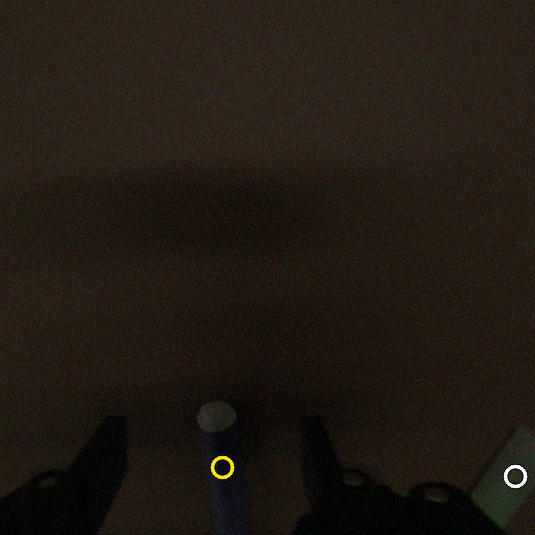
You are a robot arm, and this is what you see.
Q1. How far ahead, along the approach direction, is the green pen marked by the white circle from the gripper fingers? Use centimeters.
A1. 0.7

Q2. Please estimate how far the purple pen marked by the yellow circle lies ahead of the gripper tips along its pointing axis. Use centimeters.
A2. 0.6

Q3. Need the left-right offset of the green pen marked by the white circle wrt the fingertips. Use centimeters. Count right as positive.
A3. +12.2

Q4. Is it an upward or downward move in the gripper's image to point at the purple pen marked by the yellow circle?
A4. down

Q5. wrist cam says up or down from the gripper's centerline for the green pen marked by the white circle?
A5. down

